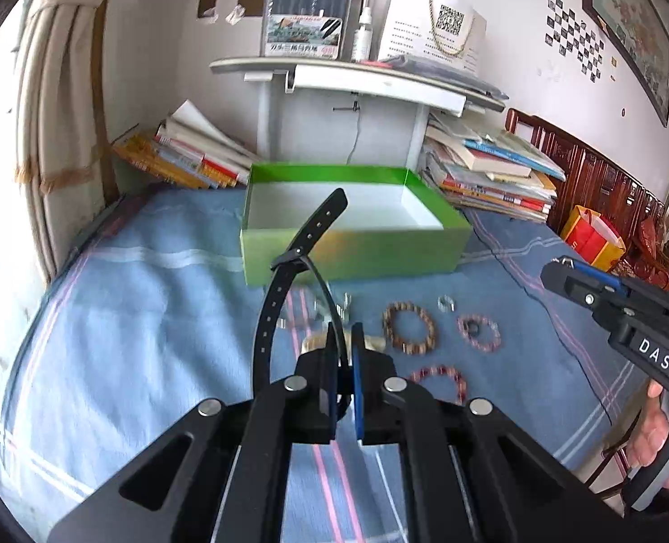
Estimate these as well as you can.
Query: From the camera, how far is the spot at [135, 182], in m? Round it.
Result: 0.43 m or so.
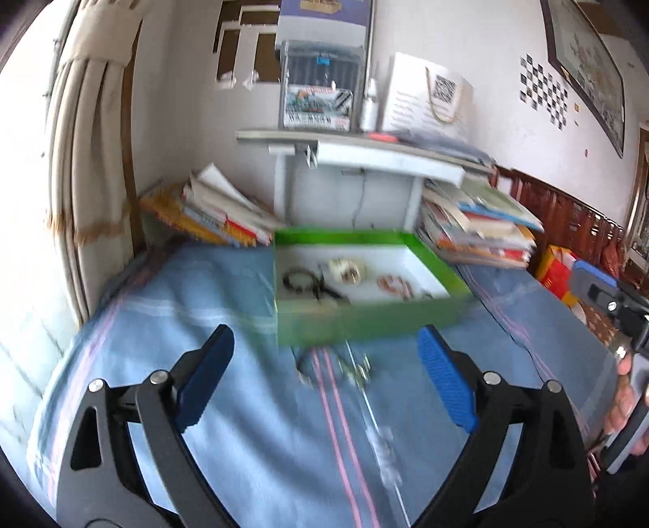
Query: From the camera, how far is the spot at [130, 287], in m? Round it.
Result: 0.34 m or so.
